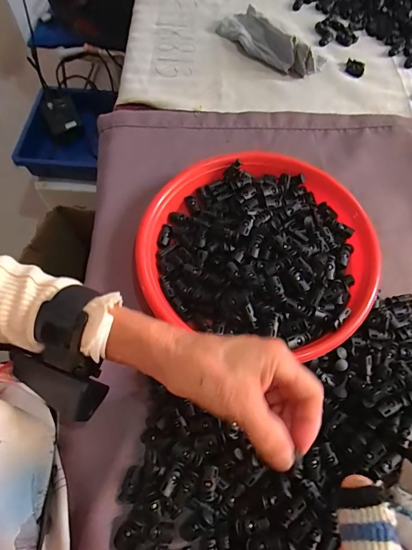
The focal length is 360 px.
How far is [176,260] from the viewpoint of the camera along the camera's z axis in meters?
0.402

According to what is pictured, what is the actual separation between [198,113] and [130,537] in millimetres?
490

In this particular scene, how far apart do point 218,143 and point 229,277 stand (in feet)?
0.729

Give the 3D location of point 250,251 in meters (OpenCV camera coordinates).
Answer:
(0.048, -0.024, 0.382)

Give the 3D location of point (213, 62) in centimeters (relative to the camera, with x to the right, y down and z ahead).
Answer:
(1.3, -33.2, 57.7)

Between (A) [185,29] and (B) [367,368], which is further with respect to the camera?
(A) [185,29]

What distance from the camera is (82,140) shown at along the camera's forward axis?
910 millimetres

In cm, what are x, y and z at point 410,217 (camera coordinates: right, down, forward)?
(25.3, -7.1, 43.5)

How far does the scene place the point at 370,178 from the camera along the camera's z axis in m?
0.460

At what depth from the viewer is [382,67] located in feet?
1.822

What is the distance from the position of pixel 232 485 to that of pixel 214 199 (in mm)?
301

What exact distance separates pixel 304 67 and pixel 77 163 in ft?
1.728

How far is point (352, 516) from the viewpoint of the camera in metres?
0.165

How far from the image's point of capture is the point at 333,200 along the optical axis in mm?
429

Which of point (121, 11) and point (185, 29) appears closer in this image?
point (185, 29)

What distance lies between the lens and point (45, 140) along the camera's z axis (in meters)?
0.900

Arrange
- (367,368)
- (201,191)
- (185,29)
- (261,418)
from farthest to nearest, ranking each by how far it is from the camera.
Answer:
1. (185,29)
2. (201,191)
3. (367,368)
4. (261,418)

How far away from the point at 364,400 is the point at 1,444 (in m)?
0.299

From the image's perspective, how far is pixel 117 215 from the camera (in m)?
0.459

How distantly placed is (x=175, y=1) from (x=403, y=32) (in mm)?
388

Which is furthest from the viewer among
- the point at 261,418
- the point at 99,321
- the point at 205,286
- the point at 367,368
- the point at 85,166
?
the point at 85,166

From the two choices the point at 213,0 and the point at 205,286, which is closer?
the point at 205,286

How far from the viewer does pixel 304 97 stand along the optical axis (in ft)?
1.712
